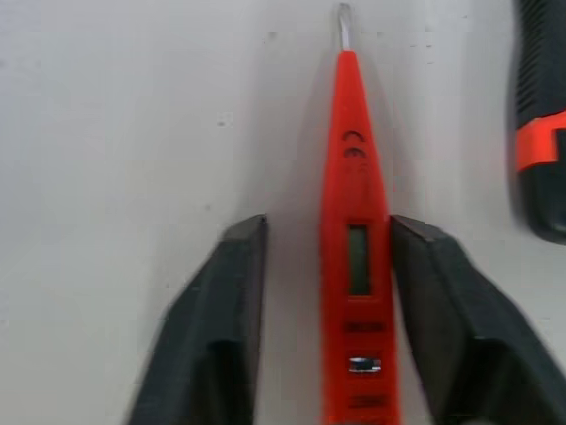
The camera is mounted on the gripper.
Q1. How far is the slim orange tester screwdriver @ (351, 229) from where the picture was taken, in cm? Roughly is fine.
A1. 10 cm

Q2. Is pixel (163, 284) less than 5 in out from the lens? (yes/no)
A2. Yes

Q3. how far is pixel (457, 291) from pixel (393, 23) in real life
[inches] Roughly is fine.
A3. 3 in

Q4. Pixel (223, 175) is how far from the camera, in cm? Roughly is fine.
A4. 11 cm

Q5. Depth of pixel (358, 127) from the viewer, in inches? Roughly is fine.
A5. 4 in

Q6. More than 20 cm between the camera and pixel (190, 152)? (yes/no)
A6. No

